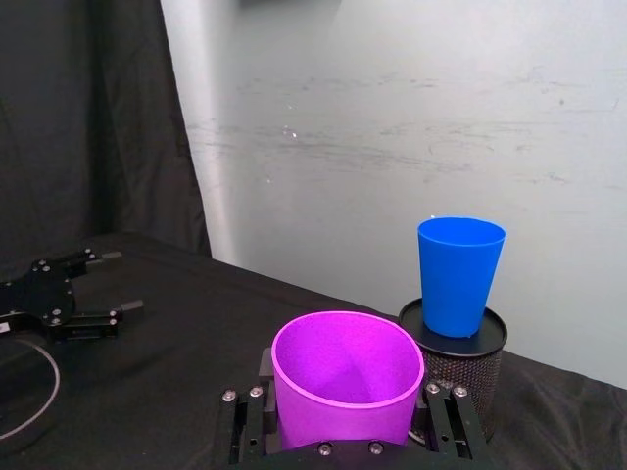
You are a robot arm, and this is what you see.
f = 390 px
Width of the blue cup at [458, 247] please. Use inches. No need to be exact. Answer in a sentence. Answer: From the image, the width of the blue cup at [458, 247] is estimated at 2 inches.
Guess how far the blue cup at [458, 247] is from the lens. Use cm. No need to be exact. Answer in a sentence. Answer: In camera coordinates, the blue cup at [458, 247] has a depth of 26 centimetres.
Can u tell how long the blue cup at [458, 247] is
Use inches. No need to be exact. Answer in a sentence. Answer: Tip to tip, the blue cup at [458, 247] measures about 4 inches.
